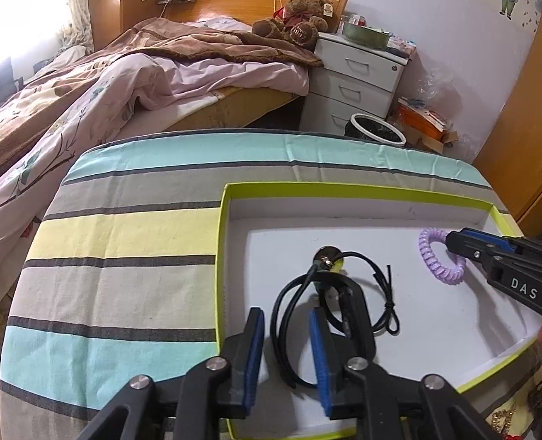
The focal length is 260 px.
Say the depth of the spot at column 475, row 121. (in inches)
It's about 41.9 in away.
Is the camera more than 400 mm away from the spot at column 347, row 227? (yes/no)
No.
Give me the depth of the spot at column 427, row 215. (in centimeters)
Depth: 20.6 cm.
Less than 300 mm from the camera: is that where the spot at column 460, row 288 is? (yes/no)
Yes.
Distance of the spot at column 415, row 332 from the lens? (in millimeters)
It's 136 mm away.
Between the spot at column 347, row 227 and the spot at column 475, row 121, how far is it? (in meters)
1.557 m
